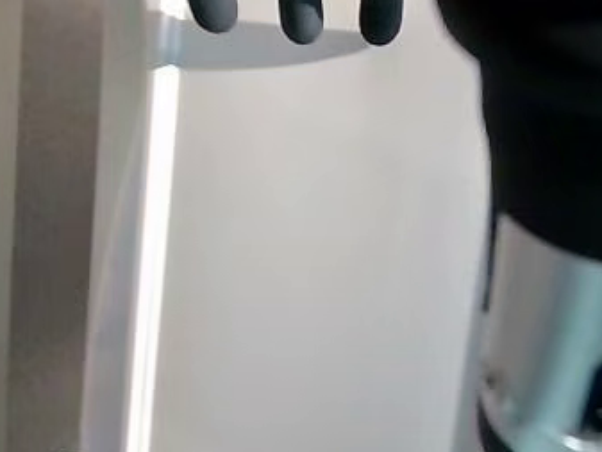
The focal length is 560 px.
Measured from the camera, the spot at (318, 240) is 161 millimeters away.
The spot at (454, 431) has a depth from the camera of 148 millimeters.
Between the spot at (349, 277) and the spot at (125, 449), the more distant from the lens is the spot at (125, 449).
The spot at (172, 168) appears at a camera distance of 183 millimeters.
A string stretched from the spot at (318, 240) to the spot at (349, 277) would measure 14 millimeters.
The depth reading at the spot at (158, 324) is 189 millimeters.
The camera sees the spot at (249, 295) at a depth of 173 millimeters.
